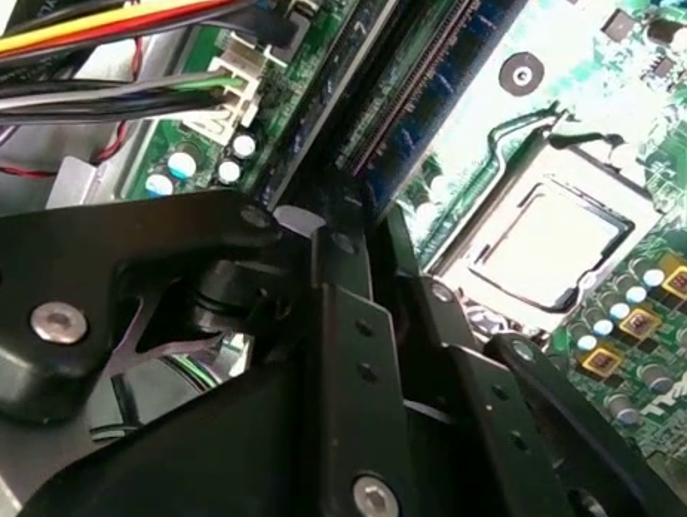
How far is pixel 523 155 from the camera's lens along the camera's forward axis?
0.558 feet

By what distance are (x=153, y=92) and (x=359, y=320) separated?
0.066 metres

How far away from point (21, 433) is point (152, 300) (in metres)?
0.031

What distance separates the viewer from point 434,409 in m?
0.096

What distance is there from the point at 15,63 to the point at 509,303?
152 millimetres

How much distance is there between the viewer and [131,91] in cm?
11.6

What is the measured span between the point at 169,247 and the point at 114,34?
4.3 centimetres

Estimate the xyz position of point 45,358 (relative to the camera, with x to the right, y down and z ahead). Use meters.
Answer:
(-0.034, 0.011, 0.064)

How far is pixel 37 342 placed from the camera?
6.5 cm

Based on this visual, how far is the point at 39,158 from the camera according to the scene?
0.183 m

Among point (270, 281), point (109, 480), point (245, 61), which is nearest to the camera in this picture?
point (109, 480)

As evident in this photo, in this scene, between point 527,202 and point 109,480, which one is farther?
point 527,202

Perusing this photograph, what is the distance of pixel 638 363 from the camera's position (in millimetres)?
212

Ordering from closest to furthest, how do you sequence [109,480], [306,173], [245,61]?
[109,480] < [245,61] < [306,173]

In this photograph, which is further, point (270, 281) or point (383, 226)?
point (383, 226)

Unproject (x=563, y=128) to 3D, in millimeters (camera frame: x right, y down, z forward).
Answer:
(61, -36, 167)

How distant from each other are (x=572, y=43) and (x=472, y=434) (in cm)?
11.6

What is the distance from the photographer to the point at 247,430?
0.239 feet

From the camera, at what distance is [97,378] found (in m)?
0.070

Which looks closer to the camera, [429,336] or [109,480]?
[109,480]

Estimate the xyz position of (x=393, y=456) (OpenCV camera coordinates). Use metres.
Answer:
(0.006, 0.024, 0.071)

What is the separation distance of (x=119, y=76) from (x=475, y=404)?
5.42 inches

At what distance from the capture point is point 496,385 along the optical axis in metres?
0.095
